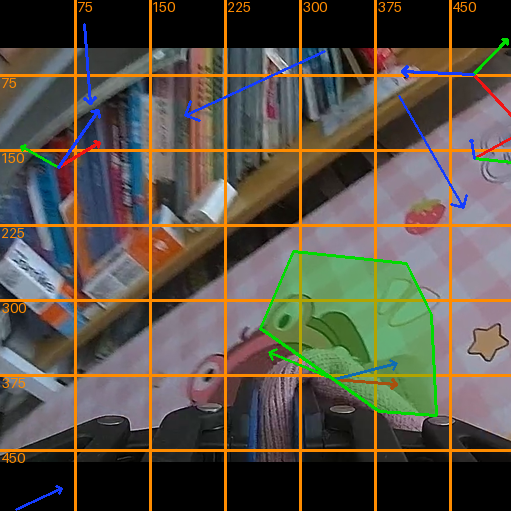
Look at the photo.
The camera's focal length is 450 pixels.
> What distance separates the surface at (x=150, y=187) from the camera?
about 0.548 m
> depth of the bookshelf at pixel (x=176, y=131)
about 0.522 m
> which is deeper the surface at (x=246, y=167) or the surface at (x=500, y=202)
the surface at (x=246, y=167)
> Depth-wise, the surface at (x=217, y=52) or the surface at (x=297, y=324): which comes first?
the surface at (x=297, y=324)
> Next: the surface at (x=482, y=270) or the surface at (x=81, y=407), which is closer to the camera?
the surface at (x=482, y=270)
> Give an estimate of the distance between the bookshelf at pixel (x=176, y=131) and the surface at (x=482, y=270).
about 0.380 m
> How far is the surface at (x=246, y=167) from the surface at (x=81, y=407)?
about 0.361 m
